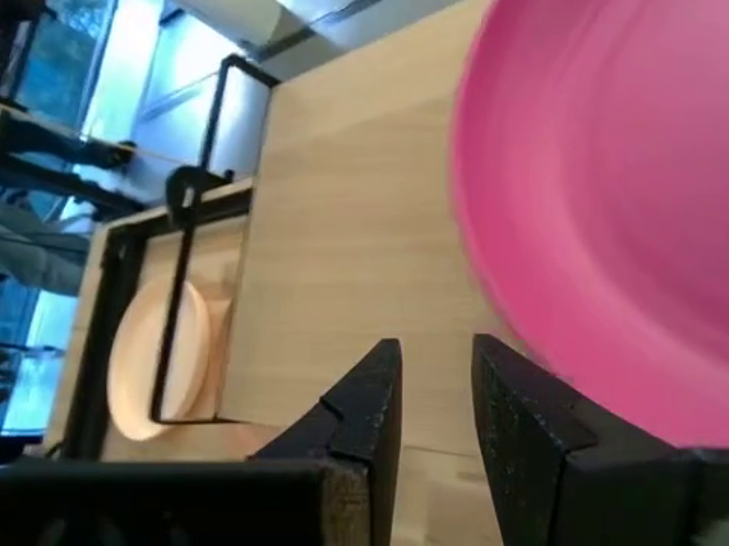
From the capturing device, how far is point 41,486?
0.118ft

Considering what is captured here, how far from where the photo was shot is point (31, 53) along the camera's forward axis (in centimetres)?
198.2

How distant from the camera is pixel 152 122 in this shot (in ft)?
9.80

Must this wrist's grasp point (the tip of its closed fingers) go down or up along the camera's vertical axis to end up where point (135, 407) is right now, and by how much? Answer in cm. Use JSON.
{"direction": "down", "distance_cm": 13.8}

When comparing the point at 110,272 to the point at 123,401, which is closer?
the point at 123,401

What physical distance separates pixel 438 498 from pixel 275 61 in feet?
7.60

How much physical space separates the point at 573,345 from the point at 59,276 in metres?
2.47

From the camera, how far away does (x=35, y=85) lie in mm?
3271

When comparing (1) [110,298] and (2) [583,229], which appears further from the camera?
(1) [110,298]

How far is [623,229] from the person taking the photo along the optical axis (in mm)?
135

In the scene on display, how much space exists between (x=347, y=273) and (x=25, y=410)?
338.7 centimetres

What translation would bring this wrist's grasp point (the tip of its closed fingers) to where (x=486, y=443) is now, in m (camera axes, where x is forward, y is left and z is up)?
(-0.020, -0.006, -0.013)

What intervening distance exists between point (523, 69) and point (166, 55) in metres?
3.48

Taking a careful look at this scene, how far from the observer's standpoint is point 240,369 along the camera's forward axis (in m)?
0.26

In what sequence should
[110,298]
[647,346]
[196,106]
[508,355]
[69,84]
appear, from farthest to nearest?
[69,84] → [196,106] → [110,298] → [647,346] → [508,355]

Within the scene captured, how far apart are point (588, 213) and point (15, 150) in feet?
8.71

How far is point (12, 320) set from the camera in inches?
119.11

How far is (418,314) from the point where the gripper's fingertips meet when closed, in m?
0.09

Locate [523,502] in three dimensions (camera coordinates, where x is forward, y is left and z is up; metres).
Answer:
(0.073, -0.024, -0.035)

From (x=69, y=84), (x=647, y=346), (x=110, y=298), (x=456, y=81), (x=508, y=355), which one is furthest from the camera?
(x=69, y=84)

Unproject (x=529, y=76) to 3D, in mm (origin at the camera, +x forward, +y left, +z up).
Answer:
(149, -51, 61)

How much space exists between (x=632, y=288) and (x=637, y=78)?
6.5cm

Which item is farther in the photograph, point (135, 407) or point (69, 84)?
point (69, 84)

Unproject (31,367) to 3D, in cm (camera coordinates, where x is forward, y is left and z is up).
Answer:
(300.4, 198.1, -56.5)

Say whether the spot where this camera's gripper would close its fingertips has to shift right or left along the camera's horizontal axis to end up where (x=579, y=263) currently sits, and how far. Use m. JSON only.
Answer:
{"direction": "right", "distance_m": 0.044}

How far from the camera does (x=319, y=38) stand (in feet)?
6.92

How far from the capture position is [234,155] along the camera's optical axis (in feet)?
7.41
